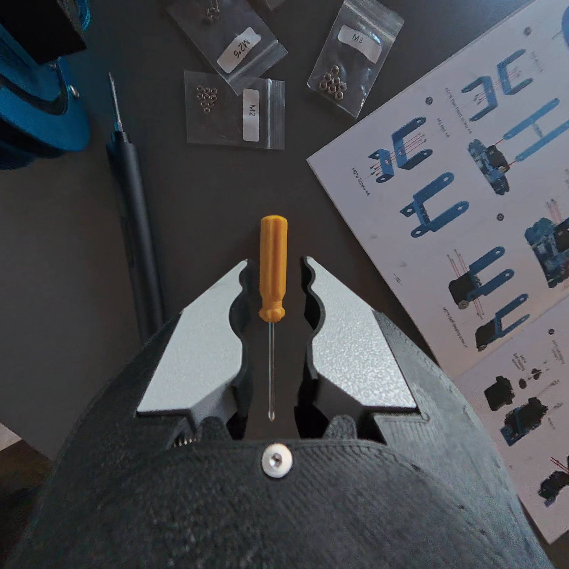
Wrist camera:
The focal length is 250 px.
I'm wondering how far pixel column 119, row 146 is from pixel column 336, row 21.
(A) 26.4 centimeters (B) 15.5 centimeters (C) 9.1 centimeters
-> (B) 15.5 centimeters
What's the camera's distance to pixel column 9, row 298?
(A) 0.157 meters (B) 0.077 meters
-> (A) 0.157 meters
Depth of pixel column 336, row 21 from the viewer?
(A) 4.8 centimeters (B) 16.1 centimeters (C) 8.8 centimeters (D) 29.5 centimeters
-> (B) 16.1 centimeters
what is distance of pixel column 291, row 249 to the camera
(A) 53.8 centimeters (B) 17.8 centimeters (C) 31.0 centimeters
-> (B) 17.8 centimeters
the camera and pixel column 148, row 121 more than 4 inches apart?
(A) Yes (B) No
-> (A) Yes
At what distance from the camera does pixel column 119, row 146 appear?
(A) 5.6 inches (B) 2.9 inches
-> (A) 5.6 inches
